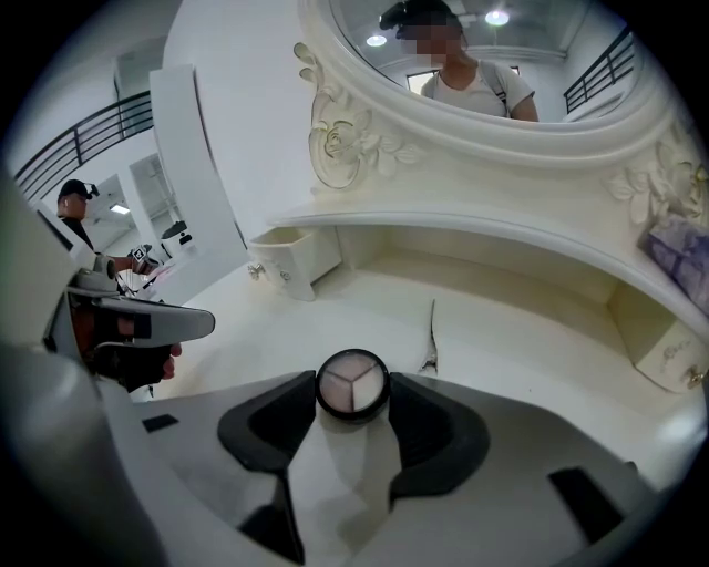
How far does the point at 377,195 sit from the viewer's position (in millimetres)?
245

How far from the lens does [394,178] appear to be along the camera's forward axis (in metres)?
0.217

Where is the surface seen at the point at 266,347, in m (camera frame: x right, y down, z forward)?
(-0.094, 0.060, 0.160)

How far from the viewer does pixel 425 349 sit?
0.420 feet

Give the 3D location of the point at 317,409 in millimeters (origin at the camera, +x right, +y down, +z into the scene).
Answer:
(-30, 94, 114)

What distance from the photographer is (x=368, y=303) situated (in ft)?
0.601

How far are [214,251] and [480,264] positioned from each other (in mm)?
1156

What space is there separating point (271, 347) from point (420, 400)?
0.151 meters

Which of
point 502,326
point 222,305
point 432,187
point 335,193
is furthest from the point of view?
point 335,193

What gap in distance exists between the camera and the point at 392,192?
9.04 inches

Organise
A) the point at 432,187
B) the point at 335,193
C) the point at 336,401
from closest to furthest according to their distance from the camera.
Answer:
the point at 336,401 < the point at 432,187 < the point at 335,193

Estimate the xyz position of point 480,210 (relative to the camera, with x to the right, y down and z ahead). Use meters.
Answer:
(0.100, -0.064, 0.109)

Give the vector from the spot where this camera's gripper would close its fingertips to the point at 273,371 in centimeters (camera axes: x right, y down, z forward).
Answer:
(-6.9, 2.2, 3.1)

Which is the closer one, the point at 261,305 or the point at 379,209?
the point at 379,209

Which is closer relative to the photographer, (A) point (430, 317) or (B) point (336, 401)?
(B) point (336, 401)

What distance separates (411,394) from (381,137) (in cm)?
29.5

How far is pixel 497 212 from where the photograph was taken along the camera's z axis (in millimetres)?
103

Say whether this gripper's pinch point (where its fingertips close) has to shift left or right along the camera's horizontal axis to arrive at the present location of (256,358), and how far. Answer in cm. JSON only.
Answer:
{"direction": "left", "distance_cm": 9.5}

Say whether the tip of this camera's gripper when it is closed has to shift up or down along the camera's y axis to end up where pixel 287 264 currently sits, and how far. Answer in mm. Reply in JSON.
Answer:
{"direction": "up", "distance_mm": 82}

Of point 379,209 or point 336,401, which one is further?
point 379,209

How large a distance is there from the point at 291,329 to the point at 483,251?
0.854 feet

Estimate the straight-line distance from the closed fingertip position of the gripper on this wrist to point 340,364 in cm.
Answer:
0.4

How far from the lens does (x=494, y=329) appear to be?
0.411 feet

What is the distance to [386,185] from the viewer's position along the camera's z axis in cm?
23.0

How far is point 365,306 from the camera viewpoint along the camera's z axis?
182 millimetres

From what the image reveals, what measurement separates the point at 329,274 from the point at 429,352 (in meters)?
0.172

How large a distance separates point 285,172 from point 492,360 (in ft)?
1.822
